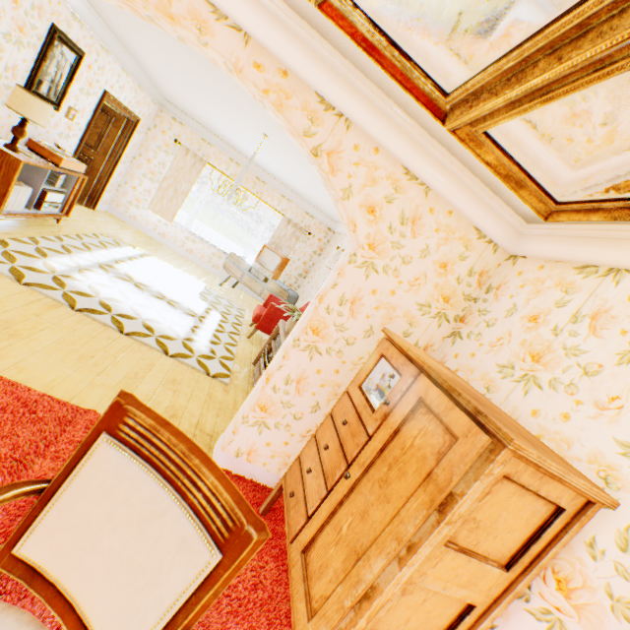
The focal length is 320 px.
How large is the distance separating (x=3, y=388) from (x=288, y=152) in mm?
4647

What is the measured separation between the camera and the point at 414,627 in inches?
58.4

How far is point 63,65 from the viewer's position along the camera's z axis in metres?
4.65

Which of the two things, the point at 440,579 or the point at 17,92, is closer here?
the point at 440,579

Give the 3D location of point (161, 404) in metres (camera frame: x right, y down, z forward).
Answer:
(-1.52, 0.89, 3.13)

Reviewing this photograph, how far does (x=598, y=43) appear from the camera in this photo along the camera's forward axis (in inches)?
40.8

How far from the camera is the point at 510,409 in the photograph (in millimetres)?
1964

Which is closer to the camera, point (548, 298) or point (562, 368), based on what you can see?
point (562, 368)

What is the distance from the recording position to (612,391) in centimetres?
157

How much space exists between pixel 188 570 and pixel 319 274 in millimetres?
7635

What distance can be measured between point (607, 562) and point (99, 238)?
768 centimetres

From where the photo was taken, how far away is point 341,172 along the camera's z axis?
7.59 ft

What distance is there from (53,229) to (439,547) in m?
6.74

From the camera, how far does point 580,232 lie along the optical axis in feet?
6.80

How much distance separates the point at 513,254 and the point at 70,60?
6593 mm

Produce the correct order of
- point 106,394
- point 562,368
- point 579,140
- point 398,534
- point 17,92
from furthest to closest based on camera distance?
point 17,92
point 106,394
point 562,368
point 579,140
point 398,534

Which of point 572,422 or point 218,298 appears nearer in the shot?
point 572,422

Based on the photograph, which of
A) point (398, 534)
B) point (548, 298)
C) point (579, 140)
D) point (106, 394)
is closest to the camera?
point (398, 534)

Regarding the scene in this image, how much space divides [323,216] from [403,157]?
7002mm

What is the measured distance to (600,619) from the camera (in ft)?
4.00

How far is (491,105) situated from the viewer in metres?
1.56

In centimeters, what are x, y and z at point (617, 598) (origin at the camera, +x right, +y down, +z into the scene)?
(116, 109, 121)

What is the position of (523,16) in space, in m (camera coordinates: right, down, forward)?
(0.76, -1.09, 1.15)
